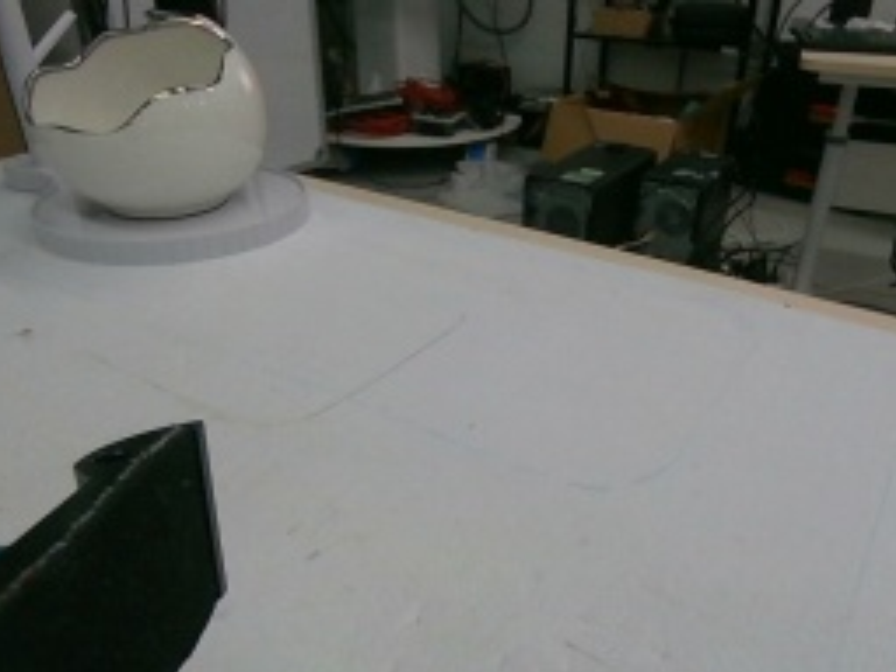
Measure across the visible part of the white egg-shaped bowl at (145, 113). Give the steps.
Physical span ≈ 13.4 cm
Edges: (26, 117), (264, 117)
Apparent span = 264 - 26 = 238 px
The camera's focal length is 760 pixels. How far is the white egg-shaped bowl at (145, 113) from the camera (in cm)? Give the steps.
Distance from the camera = focal length * physical span / apparent span = 760 * 13.4 / 238 = 42.8 cm
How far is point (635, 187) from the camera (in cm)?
169.5
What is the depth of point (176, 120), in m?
0.406
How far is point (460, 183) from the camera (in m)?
2.757
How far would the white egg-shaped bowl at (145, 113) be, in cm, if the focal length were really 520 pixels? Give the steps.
Distance from the camera = focal length * physical span / apparent span = 520 * 13.4 / 238 = 29.3 cm
